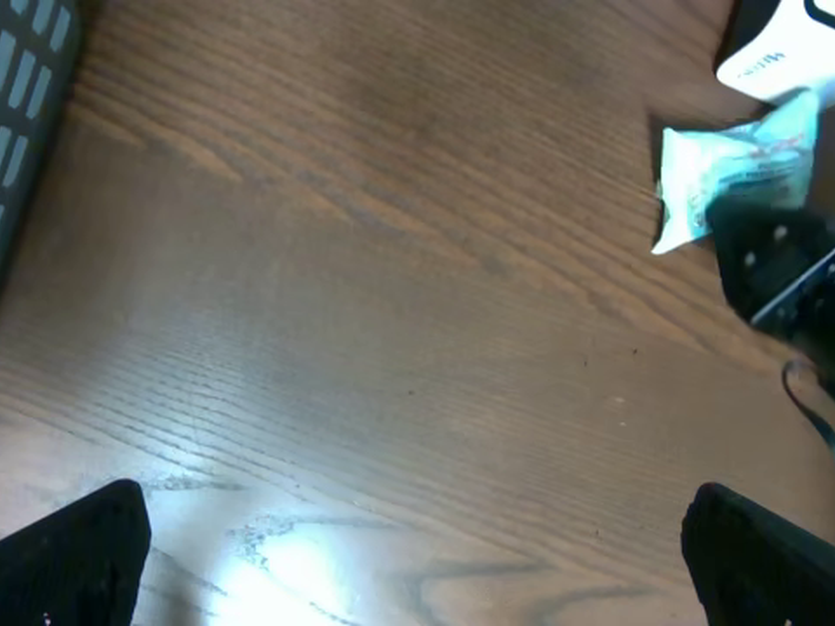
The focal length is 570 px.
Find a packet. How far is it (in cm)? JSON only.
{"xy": [731, 174], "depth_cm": 38.7}
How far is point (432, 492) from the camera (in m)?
0.39
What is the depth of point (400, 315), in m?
0.37
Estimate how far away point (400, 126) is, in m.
0.36
